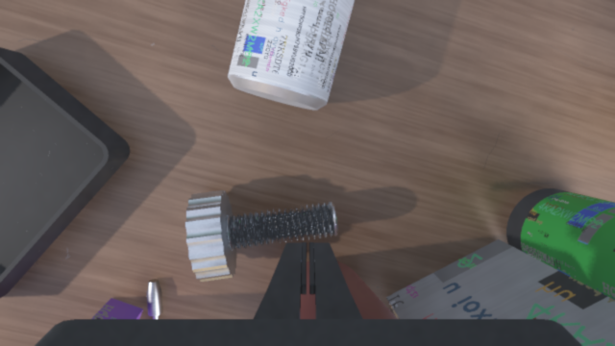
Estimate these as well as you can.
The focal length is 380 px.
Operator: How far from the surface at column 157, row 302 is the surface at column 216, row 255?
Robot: 7.3 centimeters.
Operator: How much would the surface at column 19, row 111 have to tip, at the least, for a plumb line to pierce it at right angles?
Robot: 0°.
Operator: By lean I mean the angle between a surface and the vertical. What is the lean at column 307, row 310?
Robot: 7°.
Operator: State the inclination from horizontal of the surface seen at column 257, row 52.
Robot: 30°.
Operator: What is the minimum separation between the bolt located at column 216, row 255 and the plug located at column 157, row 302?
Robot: 3.5 centimeters.
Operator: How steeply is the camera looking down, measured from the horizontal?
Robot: 81°.
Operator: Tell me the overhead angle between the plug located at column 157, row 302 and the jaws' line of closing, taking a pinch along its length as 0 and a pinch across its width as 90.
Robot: 89°.
